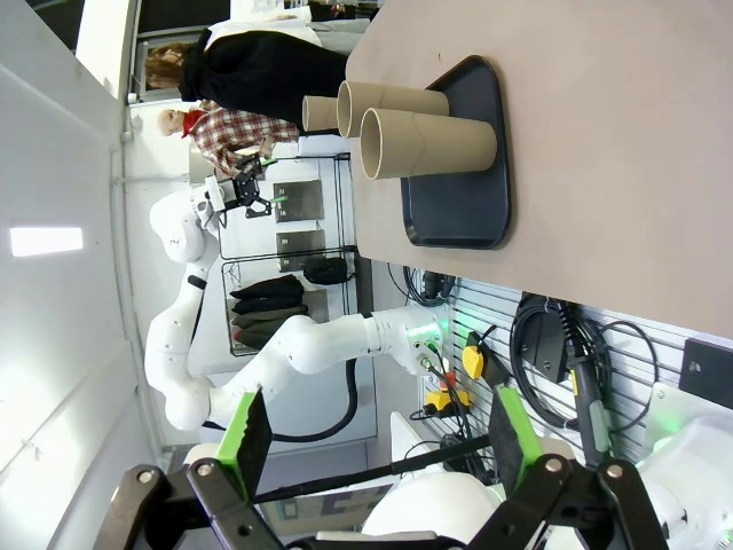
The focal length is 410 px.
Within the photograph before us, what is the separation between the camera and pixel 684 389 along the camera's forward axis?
369 mm

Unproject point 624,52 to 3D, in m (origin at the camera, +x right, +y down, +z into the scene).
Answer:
(0.224, -0.204, 0.271)

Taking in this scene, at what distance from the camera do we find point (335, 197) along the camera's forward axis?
451.8 centimetres

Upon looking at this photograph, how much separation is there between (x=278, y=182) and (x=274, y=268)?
3.054ft

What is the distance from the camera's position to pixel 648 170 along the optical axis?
280 millimetres

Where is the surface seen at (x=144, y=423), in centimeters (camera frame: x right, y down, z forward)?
(-241.5, 148.7, 388.5)

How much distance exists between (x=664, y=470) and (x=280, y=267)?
4.24 metres

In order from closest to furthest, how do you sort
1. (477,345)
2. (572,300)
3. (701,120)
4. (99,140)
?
(701,120), (572,300), (477,345), (99,140)

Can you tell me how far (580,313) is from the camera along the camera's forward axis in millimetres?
565

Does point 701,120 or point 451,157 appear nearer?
point 701,120

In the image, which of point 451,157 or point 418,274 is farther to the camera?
point 418,274

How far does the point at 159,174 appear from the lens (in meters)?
3.99

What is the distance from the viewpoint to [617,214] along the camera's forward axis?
323 millimetres

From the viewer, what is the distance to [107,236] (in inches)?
135.62

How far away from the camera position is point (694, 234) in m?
0.24

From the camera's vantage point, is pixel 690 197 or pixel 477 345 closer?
pixel 690 197

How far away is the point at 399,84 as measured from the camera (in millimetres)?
760

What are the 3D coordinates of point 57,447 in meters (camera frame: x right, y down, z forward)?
(-1.936, 1.008, 1.934)

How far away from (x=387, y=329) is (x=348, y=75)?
2.372ft

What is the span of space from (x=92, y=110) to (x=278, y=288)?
2.52 meters

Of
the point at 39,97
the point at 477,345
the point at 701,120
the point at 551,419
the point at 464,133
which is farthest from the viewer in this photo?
the point at 39,97

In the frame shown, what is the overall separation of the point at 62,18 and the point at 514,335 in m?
5.05

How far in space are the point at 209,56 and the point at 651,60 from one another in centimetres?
204.4
